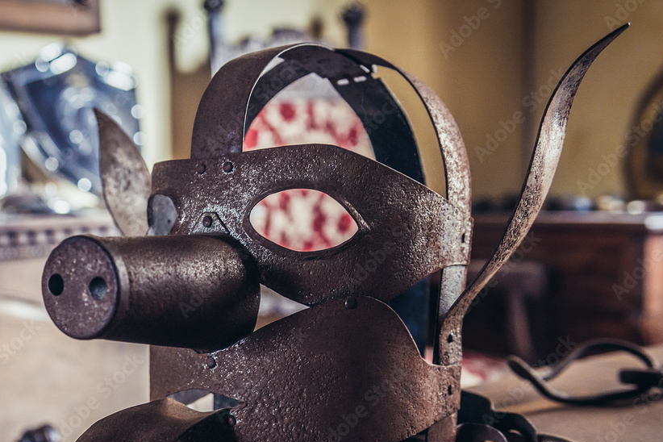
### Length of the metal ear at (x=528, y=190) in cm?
The span of the metal ear at (x=528, y=190) along its longest direction is 24.4 cm.

